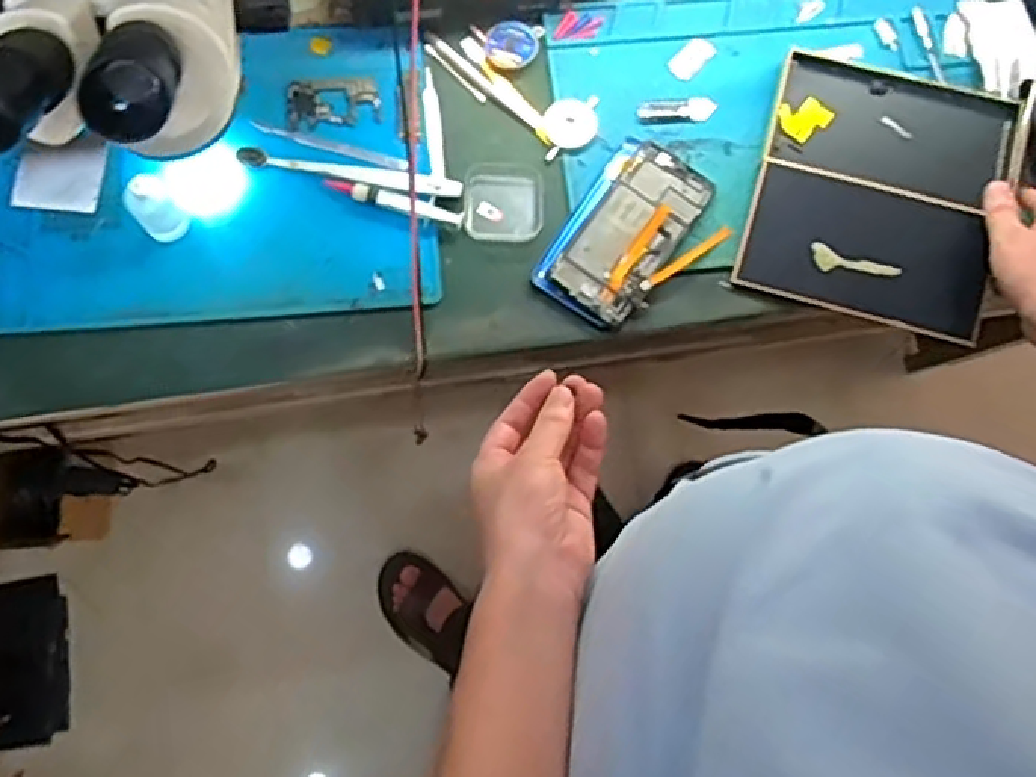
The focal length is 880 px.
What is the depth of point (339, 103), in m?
0.735
